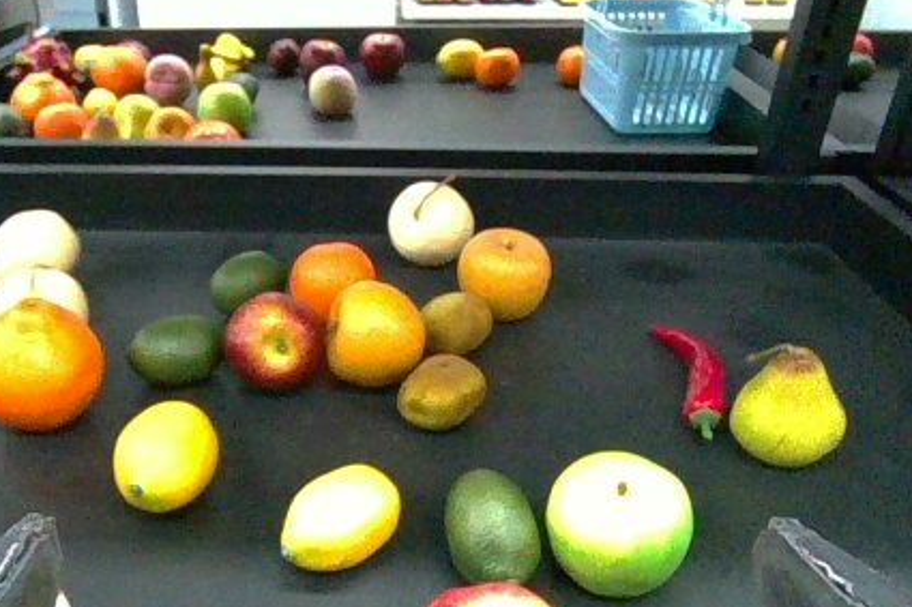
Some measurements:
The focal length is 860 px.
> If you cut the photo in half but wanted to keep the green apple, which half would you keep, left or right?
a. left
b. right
b. right
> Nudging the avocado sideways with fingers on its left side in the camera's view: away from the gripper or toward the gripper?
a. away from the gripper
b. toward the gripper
a. away from the gripper
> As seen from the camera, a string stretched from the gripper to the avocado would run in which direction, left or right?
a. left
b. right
b. right
